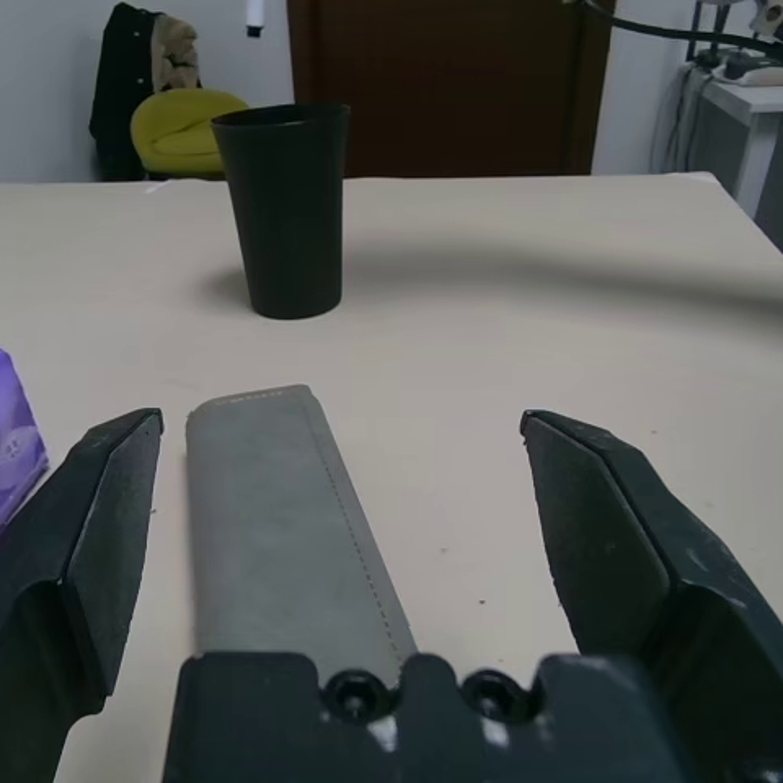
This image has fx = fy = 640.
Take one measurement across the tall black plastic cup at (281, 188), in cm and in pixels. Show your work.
Real size ≈ 13.5 cm
Endpoints: (281, 106), (281, 318)
Apparent size = 318 − 106 = 212 px
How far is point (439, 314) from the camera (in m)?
0.396
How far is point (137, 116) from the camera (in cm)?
172.3
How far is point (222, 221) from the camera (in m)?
0.623
